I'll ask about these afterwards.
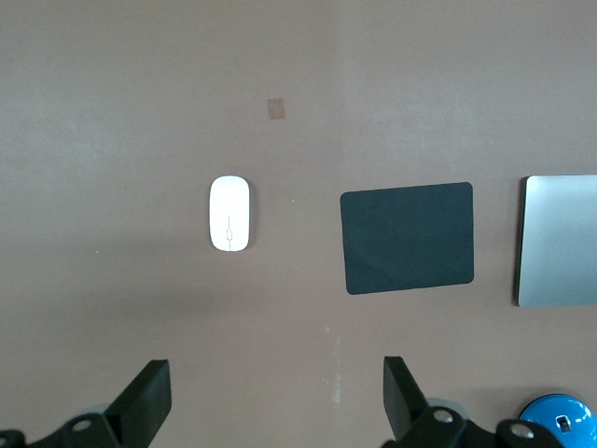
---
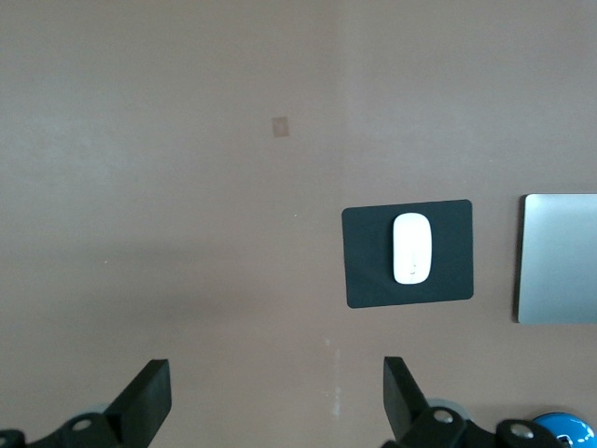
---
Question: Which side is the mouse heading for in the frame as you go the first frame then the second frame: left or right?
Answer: right

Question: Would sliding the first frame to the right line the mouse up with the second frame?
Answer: yes

